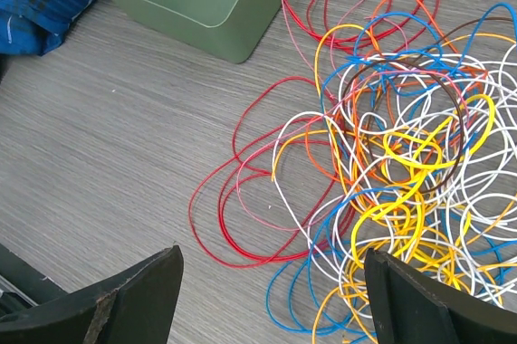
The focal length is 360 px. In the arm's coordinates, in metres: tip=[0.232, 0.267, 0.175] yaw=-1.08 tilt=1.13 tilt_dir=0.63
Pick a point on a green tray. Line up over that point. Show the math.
Green tray: pixel (223, 27)
Going straight down, the gripper lands at: (331, 280)
Gap right in the picture ≈ -0.078 m
Gap up in the picture ≈ 0.214 m
Picture right, in the arm's axes = (cos(yaw), sin(yaw)) = (cos(-1.08), sin(-1.08)) = (0.471, -0.882)
Picture up, in the arm's axes = (-sin(yaw), cos(yaw)) = (0.882, 0.471)
Move = gap right × picture right + gap up × picture up = -0.078 × (0.471, -0.882) + 0.214 × (0.882, 0.471) = (0.152, 0.170) m
Goal = tip + move = (0.232, 0.267) + (0.152, 0.170) = (0.384, 0.437) m
Length of the move = √(0.152² + 0.170²) = 0.228 m
Already lined up (within 0.02 m)? 0.228 ≥ 0.02, so no
